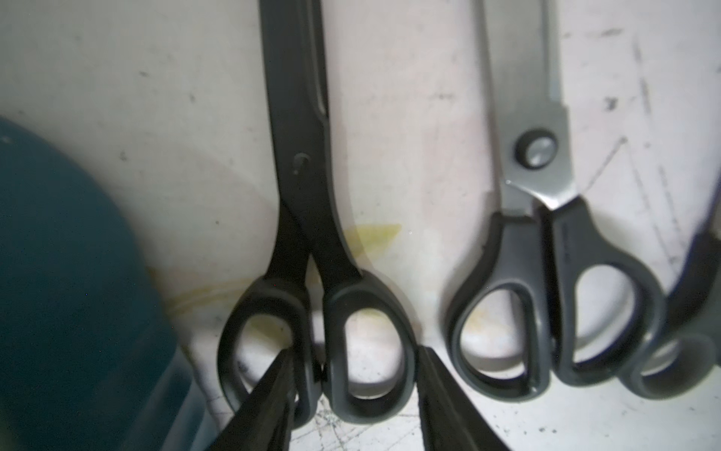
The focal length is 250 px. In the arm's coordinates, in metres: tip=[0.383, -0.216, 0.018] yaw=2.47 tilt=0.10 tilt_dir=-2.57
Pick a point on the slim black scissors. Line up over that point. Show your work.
Slim black scissors: pixel (291, 27)
Where the gripper would land: (356, 356)
Offset right in the picture ~ -0.014 m
Offset up in the picture ~ 0.098 m
Picture right, in the arm's axes = (cos(yaw), sin(yaw)) = (cos(2.47), sin(2.47)) = (-0.783, 0.622)
Picture up, in the arm's axes = (-sin(yaw), cos(yaw)) = (-0.622, -0.783)
Move = offset right * picture right + offset up * picture up = -0.014 * (-0.783, 0.622) + 0.098 * (-0.622, -0.783) = (-0.050, -0.085) m
Goal = tip + move = (0.383, -0.216) + (-0.050, -0.085) = (0.333, -0.301) m
Distance to move = sqrt((-0.050)**2 + (-0.085)**2) = 0.099 m
Lined up to begin with (within 0.02 m)? 0.099 >= 0.02, so no
